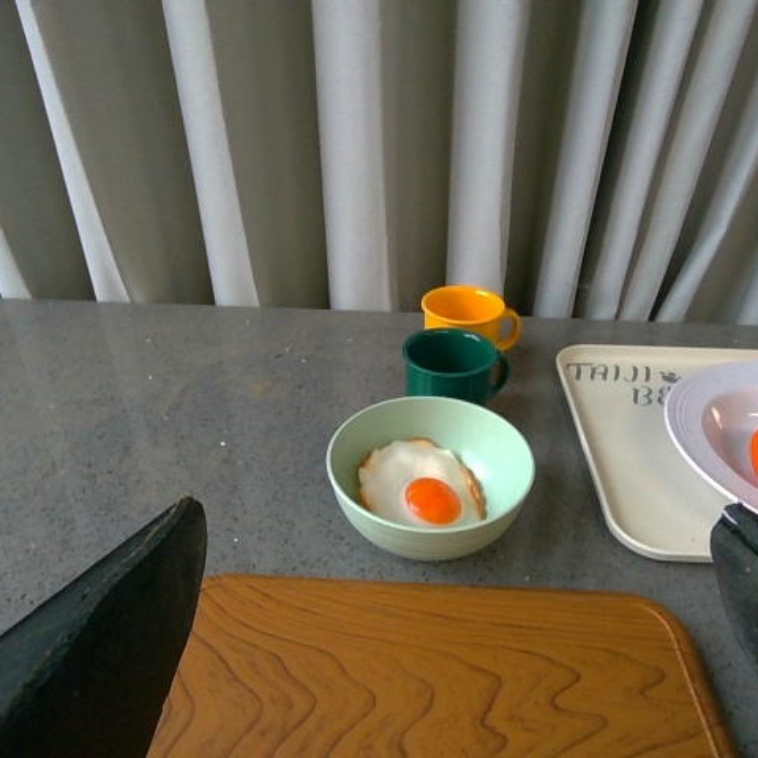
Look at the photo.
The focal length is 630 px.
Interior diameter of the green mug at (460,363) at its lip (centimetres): 6.6cm
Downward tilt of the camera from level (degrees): 31°
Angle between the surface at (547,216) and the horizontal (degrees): 87°
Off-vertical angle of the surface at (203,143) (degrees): 7°
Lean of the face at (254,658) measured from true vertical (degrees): 90°
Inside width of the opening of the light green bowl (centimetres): 12.3cm
